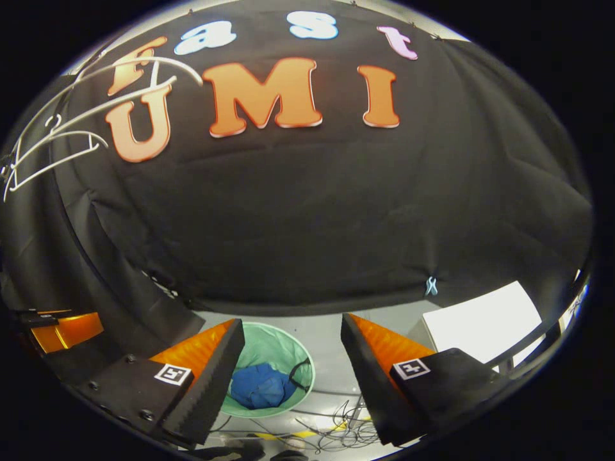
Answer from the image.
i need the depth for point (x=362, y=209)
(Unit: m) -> Its depth is about 0.799 m.
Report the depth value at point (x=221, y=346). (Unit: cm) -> Somewhere near 9.7 cm.
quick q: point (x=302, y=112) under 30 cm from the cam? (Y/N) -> N
